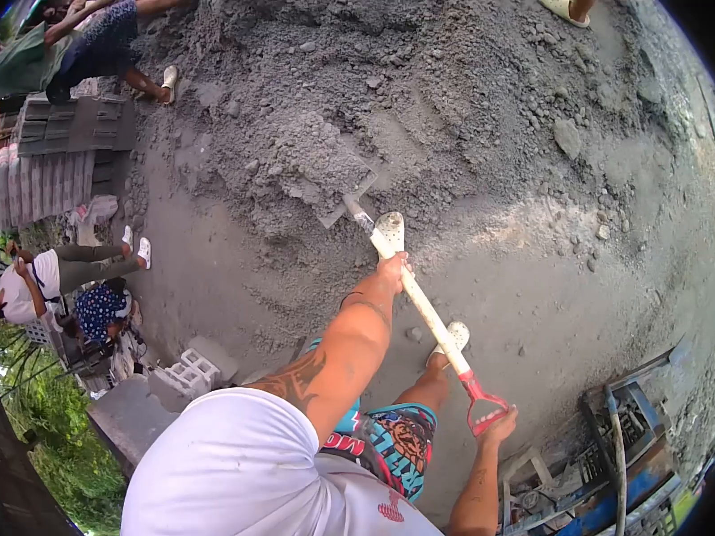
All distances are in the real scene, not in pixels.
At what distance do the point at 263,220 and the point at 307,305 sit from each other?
0.458 meters

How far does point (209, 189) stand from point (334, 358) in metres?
1.455

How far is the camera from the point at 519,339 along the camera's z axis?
3.767ft

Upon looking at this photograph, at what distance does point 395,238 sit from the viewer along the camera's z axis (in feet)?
3.564

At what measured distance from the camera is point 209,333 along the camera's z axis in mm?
1753

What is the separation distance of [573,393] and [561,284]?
2.450 ft

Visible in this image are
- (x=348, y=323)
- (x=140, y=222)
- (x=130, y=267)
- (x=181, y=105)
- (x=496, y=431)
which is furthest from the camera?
(x=140, y=222)

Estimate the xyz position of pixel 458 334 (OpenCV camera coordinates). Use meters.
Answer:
(0.457, 0.292, 1.161)

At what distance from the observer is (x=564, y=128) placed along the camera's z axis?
27.68 inches

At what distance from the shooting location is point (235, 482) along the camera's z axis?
0.367 feet

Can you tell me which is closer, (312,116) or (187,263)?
(312,116)

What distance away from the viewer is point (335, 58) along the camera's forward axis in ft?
2.666

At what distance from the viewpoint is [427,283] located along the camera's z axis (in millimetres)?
1208

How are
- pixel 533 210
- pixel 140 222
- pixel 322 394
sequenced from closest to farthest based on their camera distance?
pixel 322 394, pixel 533 210, pixel 140 222

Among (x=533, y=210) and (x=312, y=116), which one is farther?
(x=533, y=210)

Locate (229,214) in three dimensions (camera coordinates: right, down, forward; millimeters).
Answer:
(-697, -301, 1385)

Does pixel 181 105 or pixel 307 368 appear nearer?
pixel 307 368

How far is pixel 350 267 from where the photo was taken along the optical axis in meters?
1.229

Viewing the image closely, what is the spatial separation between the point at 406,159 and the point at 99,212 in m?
2.516

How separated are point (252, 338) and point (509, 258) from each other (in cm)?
148.0

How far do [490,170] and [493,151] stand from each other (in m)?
0.071

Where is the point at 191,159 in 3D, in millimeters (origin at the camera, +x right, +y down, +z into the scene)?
(-924, -628, 1278)

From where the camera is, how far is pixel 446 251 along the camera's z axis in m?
1.128
